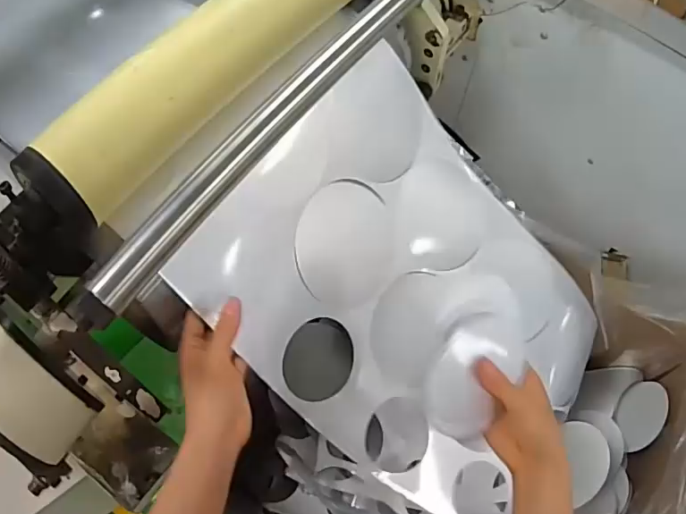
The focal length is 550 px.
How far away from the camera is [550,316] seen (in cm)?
67.5

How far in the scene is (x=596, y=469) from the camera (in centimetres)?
60.5

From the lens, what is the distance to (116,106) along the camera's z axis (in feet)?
1.209

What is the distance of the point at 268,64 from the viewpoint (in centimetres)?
44.1

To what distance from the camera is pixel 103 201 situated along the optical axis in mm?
374

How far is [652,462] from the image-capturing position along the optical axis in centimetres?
69.5

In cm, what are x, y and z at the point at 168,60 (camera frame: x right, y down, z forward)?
(-13.3, -15.1, 39.0)

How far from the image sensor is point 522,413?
1.456 ft

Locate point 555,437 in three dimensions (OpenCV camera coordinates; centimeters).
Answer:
(18.2, 15.5, 42.9)

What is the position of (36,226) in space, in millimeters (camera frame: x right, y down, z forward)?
(-217, -20, 349)

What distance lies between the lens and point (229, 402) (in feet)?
1.344

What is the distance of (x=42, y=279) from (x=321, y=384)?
0.505 m

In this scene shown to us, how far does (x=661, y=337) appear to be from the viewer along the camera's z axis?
713 millimetres
